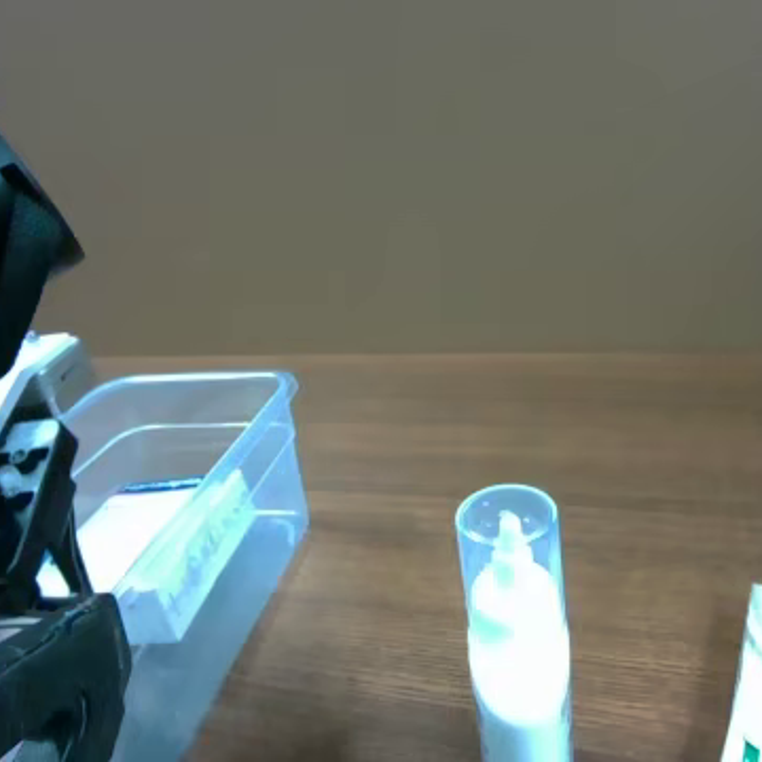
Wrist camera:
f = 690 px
if the hand moves 0.04 meters straight ahead, does it still fall short of the bottle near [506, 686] yes
Up or down relative to the camera picture to get the arm pointing at the bottle? Down, in its own frame.
